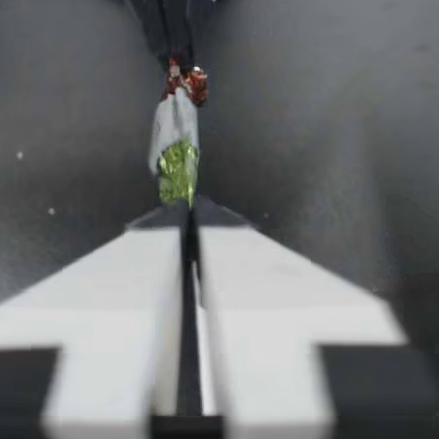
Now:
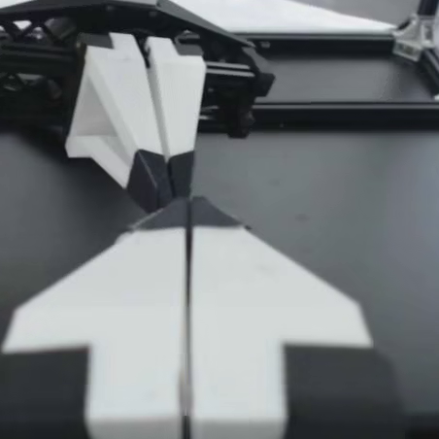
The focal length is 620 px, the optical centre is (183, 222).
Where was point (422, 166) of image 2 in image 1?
out of view
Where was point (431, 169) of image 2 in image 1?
out of view
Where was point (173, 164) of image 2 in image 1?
moved
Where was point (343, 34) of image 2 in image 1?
out of view
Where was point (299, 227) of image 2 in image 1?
[420, 57]
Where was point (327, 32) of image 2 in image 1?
out of view
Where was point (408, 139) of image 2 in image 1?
out of view
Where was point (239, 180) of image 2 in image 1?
[345, 4]
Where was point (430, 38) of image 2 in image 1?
out of view
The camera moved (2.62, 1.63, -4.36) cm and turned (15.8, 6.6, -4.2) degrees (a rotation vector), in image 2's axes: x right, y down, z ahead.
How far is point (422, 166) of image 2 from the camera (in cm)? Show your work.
Match in image 1: out of view, so can't triangulate
Depth ≈ 64.8 cm
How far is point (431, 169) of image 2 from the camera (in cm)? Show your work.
Match in image 1: out of view, so can't triangulate
Depth ≈ 64.4 cm
